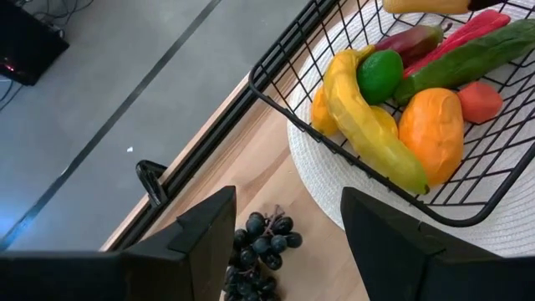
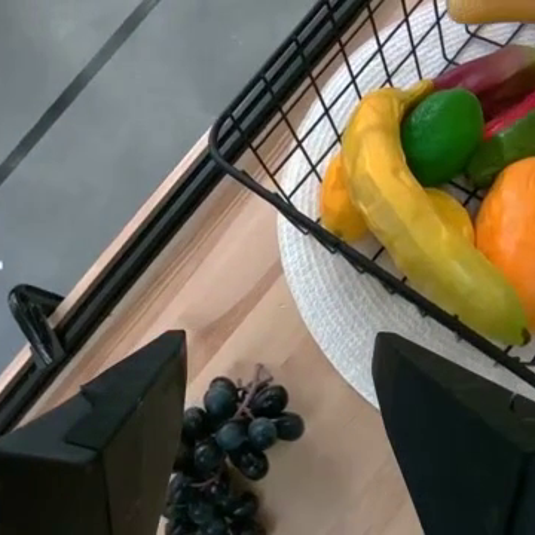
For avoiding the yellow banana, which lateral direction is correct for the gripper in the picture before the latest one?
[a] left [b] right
[a] left

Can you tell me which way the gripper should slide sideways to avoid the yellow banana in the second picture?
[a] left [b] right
[a] left

